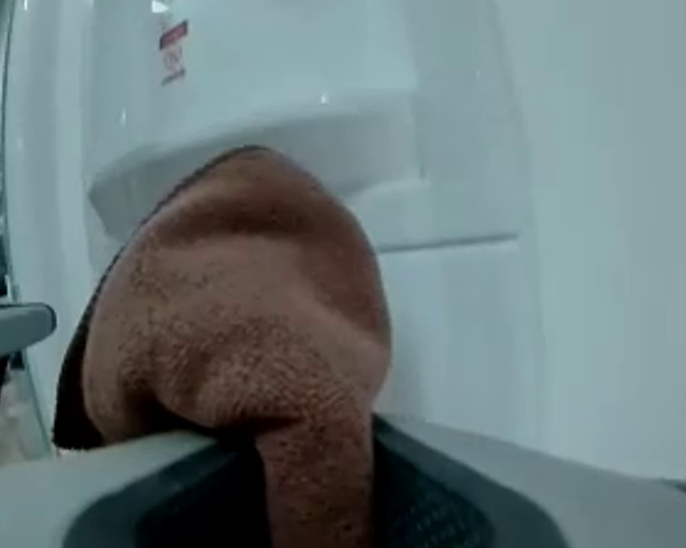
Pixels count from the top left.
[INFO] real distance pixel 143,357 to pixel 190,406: 1.5 centimeters
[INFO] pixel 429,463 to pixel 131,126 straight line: 29.4 centimeters
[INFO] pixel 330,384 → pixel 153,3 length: 31.0 centimeters
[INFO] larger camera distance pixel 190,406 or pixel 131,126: pixel 131,126
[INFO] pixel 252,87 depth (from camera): 18.5 centimeters
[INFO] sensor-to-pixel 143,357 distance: 7.8 centimeters
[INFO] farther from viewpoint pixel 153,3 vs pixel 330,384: pixel 153,3
